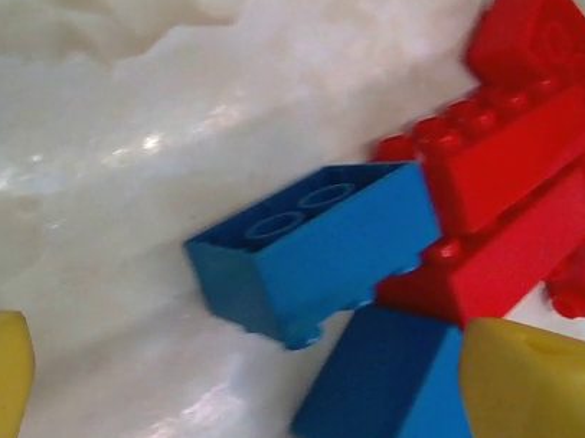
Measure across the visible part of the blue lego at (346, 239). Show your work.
Real size ≈ 5.6 cm
Edges: (211, 312), (427, 196)
Size in the image = √((427 - 211)² + (312 - 196)²) = 245 px
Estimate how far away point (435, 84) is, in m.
0.18
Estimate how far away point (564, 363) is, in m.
0.07
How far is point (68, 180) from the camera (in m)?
0.12
